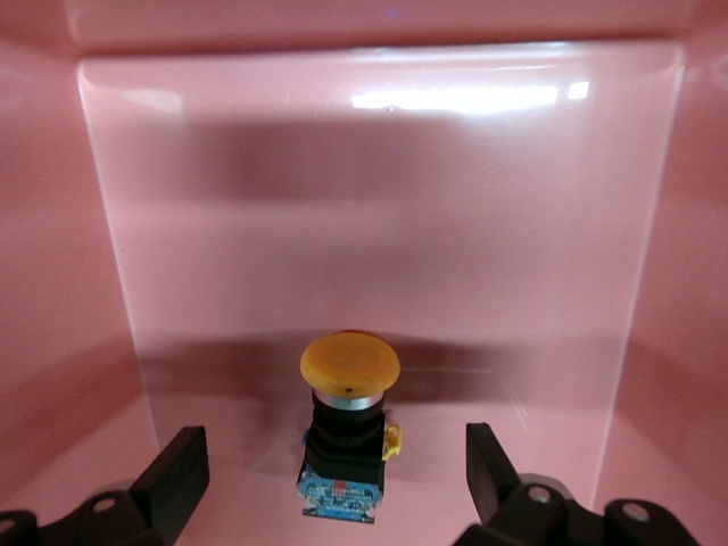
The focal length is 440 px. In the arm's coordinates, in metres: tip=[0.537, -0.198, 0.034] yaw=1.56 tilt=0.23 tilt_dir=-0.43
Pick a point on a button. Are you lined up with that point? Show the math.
Button: pixel (344, 427)
Spot straight below the gripper: (341, 417)
Offset right in the picture ≈ 0.001 m
Offset up in the picture ≈ -0.006 m
Picture right, in the arm's axes = (cos(yaw), sin(yaw)) = (cos(1.56), sin(1.56)) = (0.011, 1.000)
Picture up, in the arm's axes = (-sin(yaw), cos(yaw)) = (-1.000, 0.011)
Move = offset right * picture right + offset up * picture up = 0.001 * (0.011, 1.000) + (-0.006) * (-1.000, 0.011) = (0.006, 0.001) m
Target = tip + move = (0.537, -0.198) + (0.006, 0.001) = (0.543, -0.197) m
Length of the move = sqrt(0.006^2 + 0.001^2) = 0.006 m
Lined up (within 0.02 m)? 0.006 < 0.02, so yes
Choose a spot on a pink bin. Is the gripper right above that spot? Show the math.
Pink bin: pixel (375, 205)
Spot straight below the gripper: (341, 417)
Offset right in the picture ≈ 0.013 m
Offset up in the picture ≈ 0.079 m
Picture right, in the arm's axes = (cos(yaw), sin(yaw)) = (cos(1.56), sin(1.56)) = (0.011, 1.000)
Picture up, in the arm's axes = (-sin(yaw), cos(yaw)) = (-1.000, 0.011)
Move = offset right * picture right + offset up * picture up = 0.013 * (0.011, 1.000) + 0.079 * (-1.000, 0.011) = (-0.079, 0.014) m
Target = tip + move = (0.537, -0.198) + (-0.079, 0.014) = (0.458, -0.184) m
Length of the move = sqrt((-0.079)^2 + 0.014^2) = 0.080 m
Lined up (within 0.02 m)? 0.080 >= 0.02, so no
